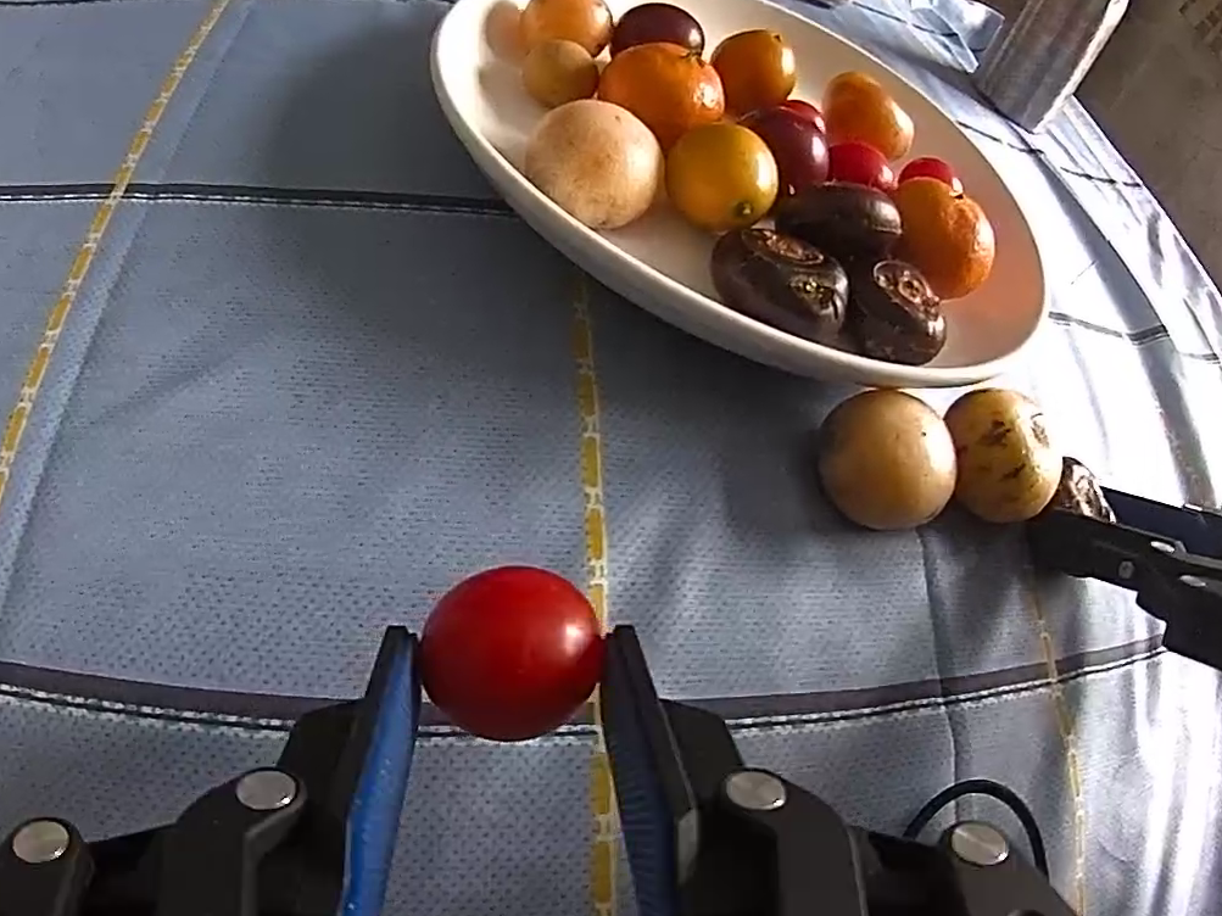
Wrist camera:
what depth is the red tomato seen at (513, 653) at 11.0 cm
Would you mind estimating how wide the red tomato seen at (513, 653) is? 2.9 cm
